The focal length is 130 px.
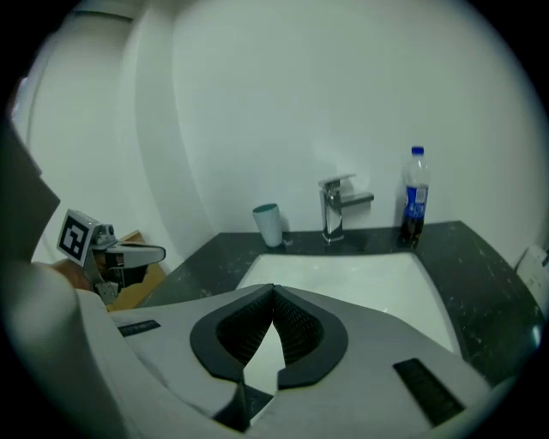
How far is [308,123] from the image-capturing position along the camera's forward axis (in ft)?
1.03

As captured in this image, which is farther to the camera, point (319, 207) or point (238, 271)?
point (319, 207)

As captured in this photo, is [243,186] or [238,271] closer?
[238,271]

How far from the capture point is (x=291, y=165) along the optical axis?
15.27 inches

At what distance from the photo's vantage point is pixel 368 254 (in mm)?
293

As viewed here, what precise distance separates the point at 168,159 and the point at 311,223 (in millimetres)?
629

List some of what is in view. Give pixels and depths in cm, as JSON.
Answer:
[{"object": "sink", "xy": [360, 275], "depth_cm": 25.4}]

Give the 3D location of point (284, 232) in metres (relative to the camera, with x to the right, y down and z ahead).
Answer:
(0.036, 0.052, 0.483)

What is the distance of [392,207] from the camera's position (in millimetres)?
328

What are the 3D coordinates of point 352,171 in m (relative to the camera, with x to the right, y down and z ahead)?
(0.225, -0.140, 0.332)

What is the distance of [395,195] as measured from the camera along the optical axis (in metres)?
0.31

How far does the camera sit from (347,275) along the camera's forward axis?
265 millimetres

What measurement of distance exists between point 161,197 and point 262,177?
40.8 cm

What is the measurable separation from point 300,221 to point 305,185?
0.428 feet

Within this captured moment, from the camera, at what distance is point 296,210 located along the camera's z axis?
448 mm

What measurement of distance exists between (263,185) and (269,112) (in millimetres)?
238

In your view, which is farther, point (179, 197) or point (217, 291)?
point (179, 197)

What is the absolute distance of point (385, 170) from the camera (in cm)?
29.5
